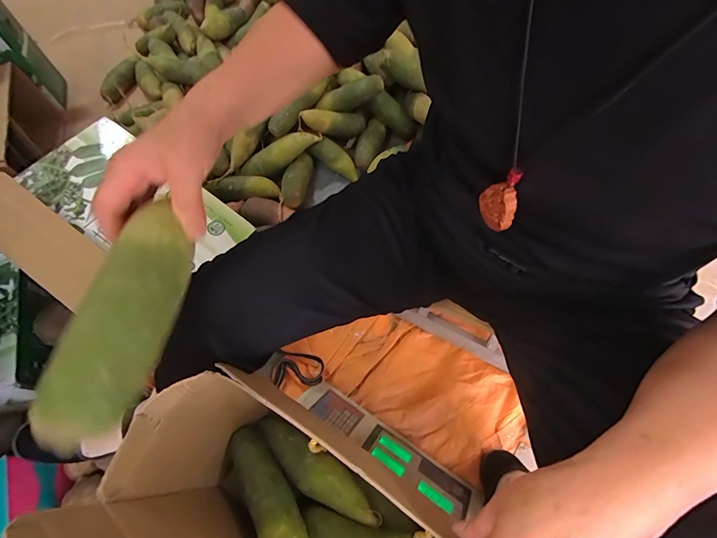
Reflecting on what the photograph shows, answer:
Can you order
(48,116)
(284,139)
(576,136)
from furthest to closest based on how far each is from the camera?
(48,116) > (284,139) > (576,136)

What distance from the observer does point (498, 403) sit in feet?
2.12

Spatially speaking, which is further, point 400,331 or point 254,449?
point 400,331

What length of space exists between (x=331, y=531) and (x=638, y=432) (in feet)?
1.11

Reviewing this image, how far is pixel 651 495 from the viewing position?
0.21 metres

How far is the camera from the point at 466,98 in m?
0.26

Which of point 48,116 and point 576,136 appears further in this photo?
point 48,116

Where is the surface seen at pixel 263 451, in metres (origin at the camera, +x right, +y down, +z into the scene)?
(-0.121, 0.231, 0.461)

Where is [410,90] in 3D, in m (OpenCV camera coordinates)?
(0.128, -0.442, 0.900)

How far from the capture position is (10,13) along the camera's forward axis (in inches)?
36.37

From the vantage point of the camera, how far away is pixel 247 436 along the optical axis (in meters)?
0.48

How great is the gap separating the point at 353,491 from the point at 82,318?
358 mm

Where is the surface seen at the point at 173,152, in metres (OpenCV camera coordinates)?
(-0.142, -0.090, 0.279)

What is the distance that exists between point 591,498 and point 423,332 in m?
0.51

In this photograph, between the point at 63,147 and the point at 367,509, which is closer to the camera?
the point at 367,509

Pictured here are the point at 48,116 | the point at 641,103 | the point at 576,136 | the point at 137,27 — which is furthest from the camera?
the point at 137,27

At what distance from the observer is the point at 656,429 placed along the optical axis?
0.23 meters

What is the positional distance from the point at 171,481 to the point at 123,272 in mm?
264

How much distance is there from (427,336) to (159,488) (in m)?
0.50

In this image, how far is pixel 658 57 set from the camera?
16.0cm

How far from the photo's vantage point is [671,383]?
0.25 meters

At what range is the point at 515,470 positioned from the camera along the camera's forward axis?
53.1cm

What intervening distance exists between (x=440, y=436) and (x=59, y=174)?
776 mm
